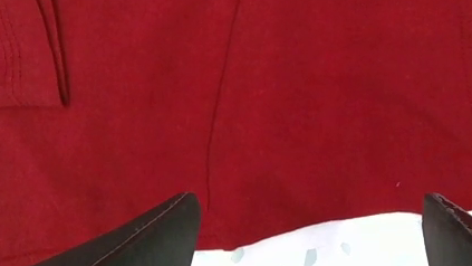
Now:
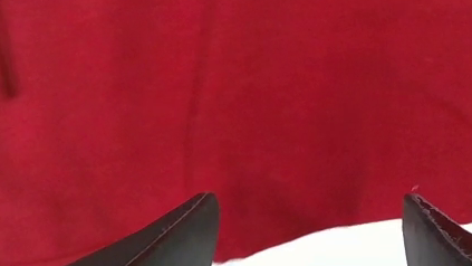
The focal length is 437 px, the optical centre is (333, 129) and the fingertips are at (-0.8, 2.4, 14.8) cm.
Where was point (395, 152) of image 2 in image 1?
[381, 153]
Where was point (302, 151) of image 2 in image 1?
[304, 152]
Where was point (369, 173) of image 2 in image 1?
[361, 172]
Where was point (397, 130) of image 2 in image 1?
[382, 135]
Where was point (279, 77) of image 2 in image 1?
[285, 90]
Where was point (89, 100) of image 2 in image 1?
[129, 107]
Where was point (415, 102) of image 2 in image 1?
[396, 111]
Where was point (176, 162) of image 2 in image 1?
[199, 161]
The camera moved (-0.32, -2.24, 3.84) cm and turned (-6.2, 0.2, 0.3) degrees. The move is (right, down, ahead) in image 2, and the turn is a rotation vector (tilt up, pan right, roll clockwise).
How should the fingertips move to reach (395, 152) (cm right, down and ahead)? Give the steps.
In image 1: (381, 153)
Lens distortion: small
Corrected for the turn = (381, 153) rotated by (6.2, -0.2, -0.3) degrees = (379, 105)
Shift in y = 105 - 152 = -47 px
Pixels from centre = 105 - 129 = -24 px
Depth = (focal length · move down - pixels from centre · move ahead) / shift = (437 · (-2.24) - (-24) · 3.84) / (-47) = (-978.88 - (-92.16)) / (-47) = -886.72 / (-47) = 18.9 cm
Right of the camera = (x - centre x) · depth / focal length = (395 - 333) · 18.9 / 437 = 2.7 cm
Down from the camera = (y - centre y) · depth / focal length = (152 - 129) · 18.9 / 437 = 1.0 cm
Offset = (right, down, depth) - fingertips = (2.7, 1.0, 18.9) - (-0.8, 2.4, 14.8) = (3.5, -1.4, 4.1) cm
Between the fingers? no
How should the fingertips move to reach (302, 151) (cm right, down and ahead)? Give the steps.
In image 1: (304, 152)
Lens distortion: small
Corrected for the turn = (304, 152) rotated by (6.2, -0.2, -0.3) degrees = (302, 105)
Shift in y = 105 - 151 = -46 px
Pixels from centre = 105 - 129 = -24 px
Depth = (focal length · move down - pixels from centre · move ahead) / shift = (437 · (-2.24) - (-24) · 3.84) / (-46) = (-978.88 - (-92.16)) / (-46) = -886.72 / (-46) = 19.3 cm
Right of the camera = (x - centre x) · depth / focal length = (302 - 333) · 19.3 / 437 = -1.4 cm
Down from the camera = (y - centre y) · depth / focal length = (151 - 129) · 19.3 / 437 = 1.0 cm
Offset = (right, down, depth) - fingertips = (-1.4, 1.0, 19.3) - (-0.8, 2.4, 14.8) = (-0.6, -1.4, 4.5) cm
Between the fingers? no
